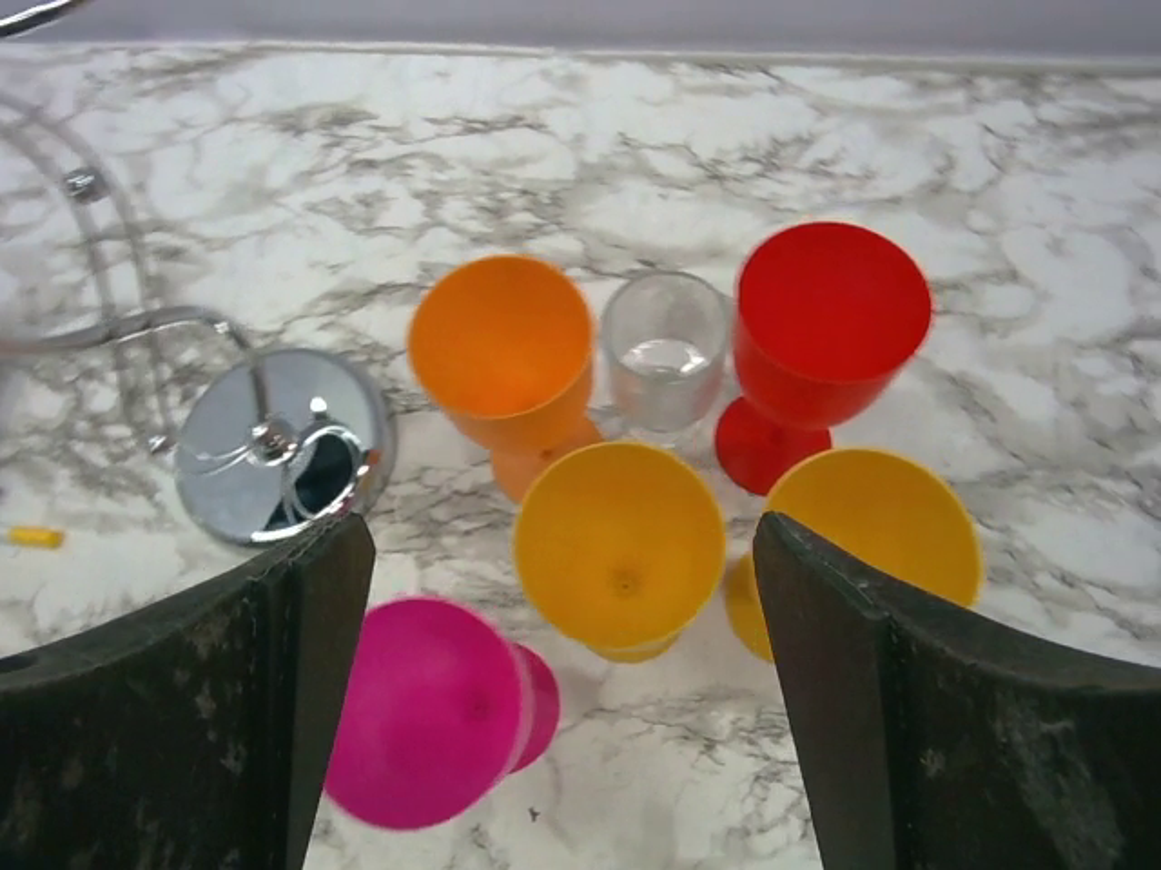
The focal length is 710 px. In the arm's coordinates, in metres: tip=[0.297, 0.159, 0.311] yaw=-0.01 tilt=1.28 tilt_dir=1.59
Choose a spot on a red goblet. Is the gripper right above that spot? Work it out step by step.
Red goblet: pixel (831, 298)
Where the gripper would land: (611, 637)
Offset right in the picture ≈ 0.108 m
Offset up in the picture ≈ 0.152 m
Picture right, in the arm's axes = (cos(yaw), sin(yaw)) = (cos(-0.01), sin(-0.01)) = (1.000, -0.010)
Picture up, in the arm's axes = (-sin(yaw), cos(yaw)) = (0.010, 1.000)
Move = offset right × picture right + offset up × picture up = 0.108 × (1.000, -0.010) + 0.152 × (0.010, 1.000) = (0.110, 0.151) m
Target = tip + move = (0.297, 0.159) + (0.110, 0.151) = (0.407, 0.310) m
Length of the move = √(0.110² + 0.151²) = 0.187 m
Lined up (within 0.02 m)? 0.187 ≥ 0.02, so no
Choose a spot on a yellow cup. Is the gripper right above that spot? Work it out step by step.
Yellow cup: pixel (614, 515)
Where the gripper would land: (611, 637)
Offset right in the picture ≈ 0.001 m
Offset up in the picture ≈ 0.059 m
Picture right, in the arm's axes = (cos(yaw), sin(yaw)) = (cos(-0.01), sin(-0.01)) = (1.000, -0.010)
Picture up, in the arm's axes = (-sin(yaw), cos(yaw)) = (0.010, 1.000)
Move = offset right × picture right + offset up × picture up = 0.001 × (1.000, -0.010) + 0.059 × (0.010, 1.000) = (0.002, 0.059) m
Target = tip + move = (0.297, 0.159) + (0.002, 0.059) = (0.299, 0.218) m
Length of the move = √(0.002² + 0.059²) = 0.059 m
Lined up (within 0.02 m)? 0.059 ≥ 0.02, so no
